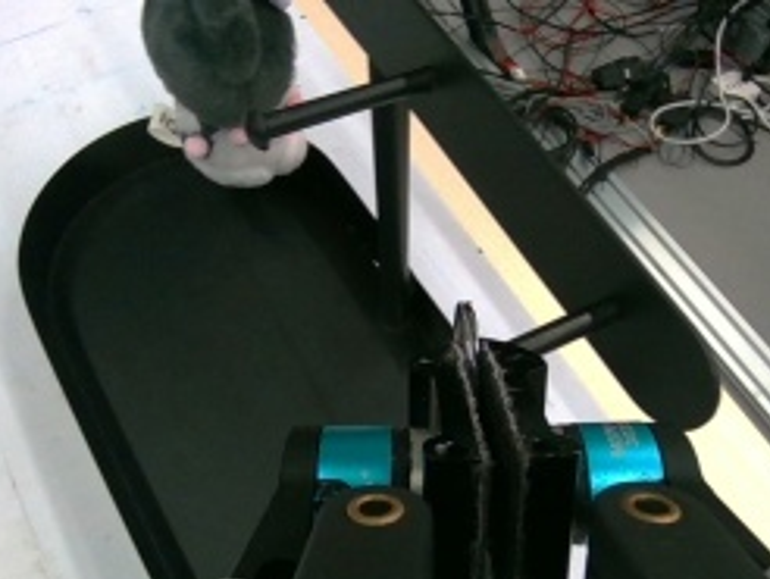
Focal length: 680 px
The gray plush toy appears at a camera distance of 23.3 cm.
